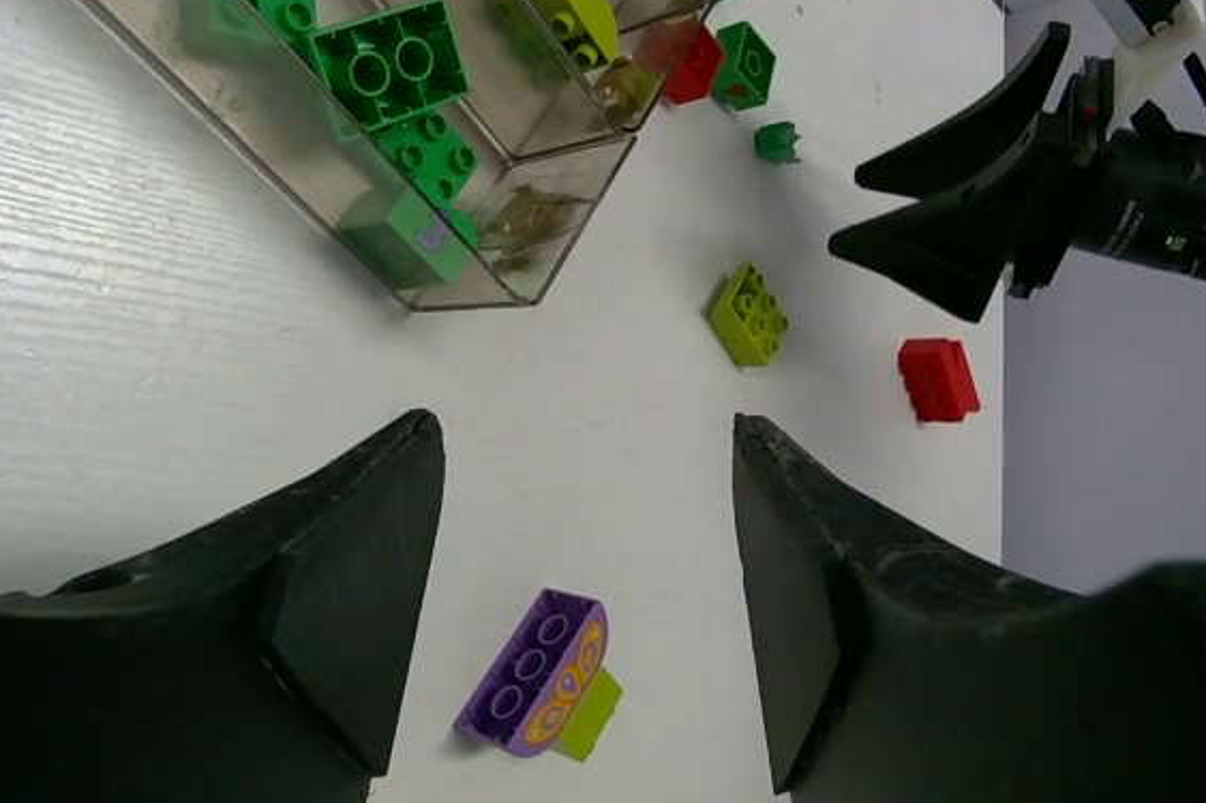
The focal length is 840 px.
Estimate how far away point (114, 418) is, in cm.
23.1
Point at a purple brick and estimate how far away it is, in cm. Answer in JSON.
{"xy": [519, 709], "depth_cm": 30.6}
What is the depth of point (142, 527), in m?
0.24
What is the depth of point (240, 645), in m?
0.07
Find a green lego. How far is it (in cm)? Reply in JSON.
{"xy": [748, 320], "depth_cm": 43.4}
